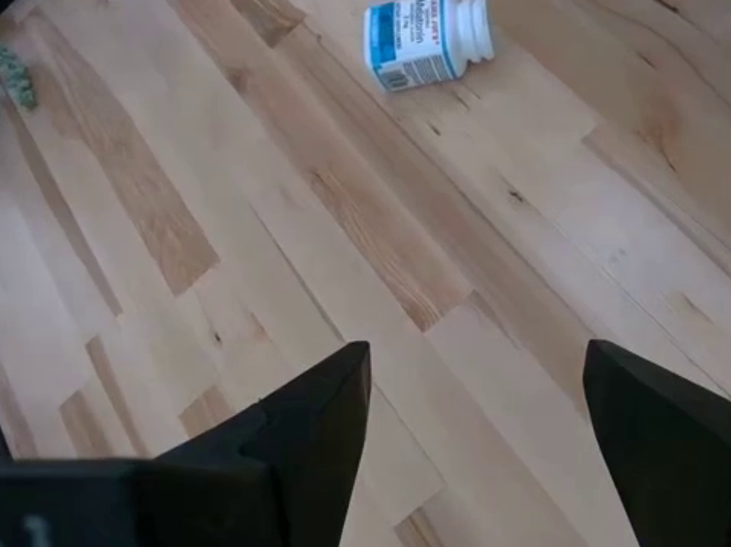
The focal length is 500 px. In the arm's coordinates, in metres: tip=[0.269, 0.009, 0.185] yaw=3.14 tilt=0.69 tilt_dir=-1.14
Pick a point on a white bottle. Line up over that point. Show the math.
White bottle: at (425, 35)
Going straight down, the gripper lands at: (566, 393)
Gap right in the image ≈ -0.068 m
Gap up in the image ≈ 0.222 m
Image right, in the arm's axes = (cos(yaw), sin(yaw)) = (cos(3.14), sin(3.14)) = (-1.000, 0.002)
Image up, in the arm's axes = (-sin(yaw), cos(yaw)) = (-0.002, -1.000)
Move = gap right × image right + gap up × image up = -0.068 × (-1.000, 0.002) + 0.222 × (-0.002, -1.000) = (0.068, -0.222) m
Goal = tip + move = (0.269, 0.009) + (0.068, -0.222) = (0.337, -0.213) m
Length of the move = √(0.068² + (-0.222)²) = 0.232 m
Lined up already (within 0.02 m)? 0.232 ≥ 0.02, so no
